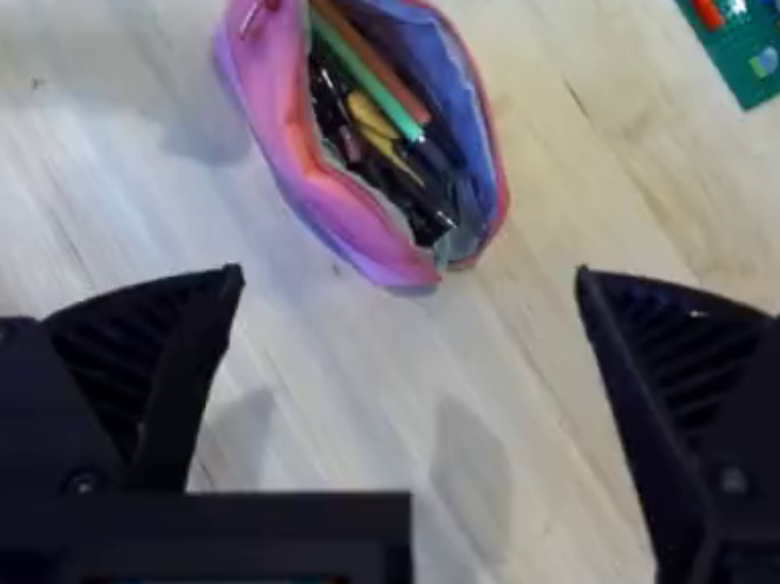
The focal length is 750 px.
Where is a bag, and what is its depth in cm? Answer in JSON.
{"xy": [341, 51], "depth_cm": 44.9}
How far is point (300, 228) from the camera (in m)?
0.471
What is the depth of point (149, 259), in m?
0.449
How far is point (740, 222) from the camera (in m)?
0.532
